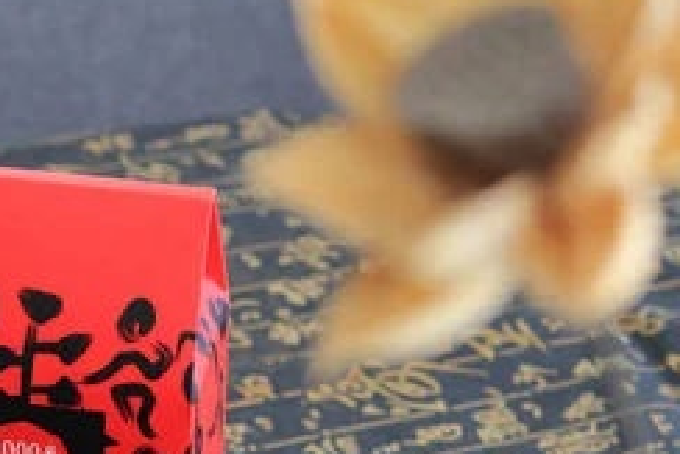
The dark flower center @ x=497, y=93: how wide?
Maybe 1.6 in.
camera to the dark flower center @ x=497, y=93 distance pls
Somewhere near 32.0 in.
